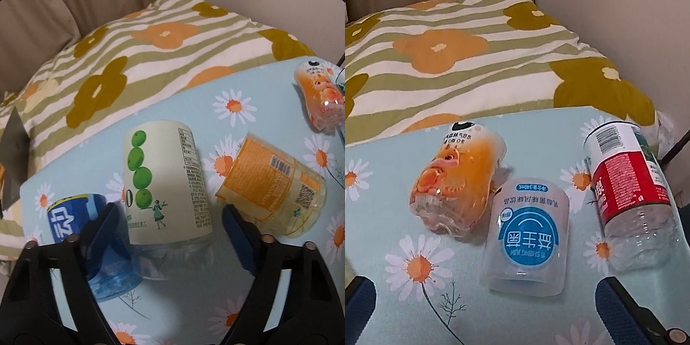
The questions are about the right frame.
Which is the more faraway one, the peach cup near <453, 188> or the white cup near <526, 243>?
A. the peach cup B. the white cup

A

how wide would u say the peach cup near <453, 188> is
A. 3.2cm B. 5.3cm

B

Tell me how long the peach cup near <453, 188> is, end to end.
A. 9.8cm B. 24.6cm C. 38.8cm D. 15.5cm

A

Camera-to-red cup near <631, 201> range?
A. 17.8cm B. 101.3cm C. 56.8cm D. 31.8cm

A

